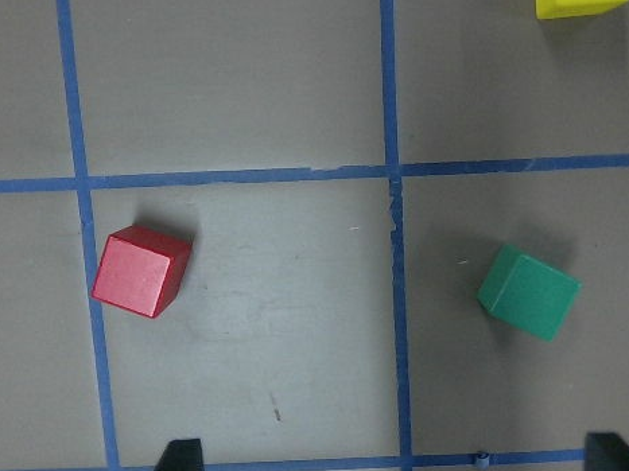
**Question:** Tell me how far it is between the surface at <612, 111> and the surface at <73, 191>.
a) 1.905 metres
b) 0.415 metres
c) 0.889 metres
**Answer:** b

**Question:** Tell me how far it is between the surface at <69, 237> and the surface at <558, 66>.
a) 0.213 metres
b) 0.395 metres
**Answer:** b

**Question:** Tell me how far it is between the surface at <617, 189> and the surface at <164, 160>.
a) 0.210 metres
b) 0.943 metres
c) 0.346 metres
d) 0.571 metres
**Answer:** c

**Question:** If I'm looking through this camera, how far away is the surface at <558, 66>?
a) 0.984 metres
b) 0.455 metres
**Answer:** b

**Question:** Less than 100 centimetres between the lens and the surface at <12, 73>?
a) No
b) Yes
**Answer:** b

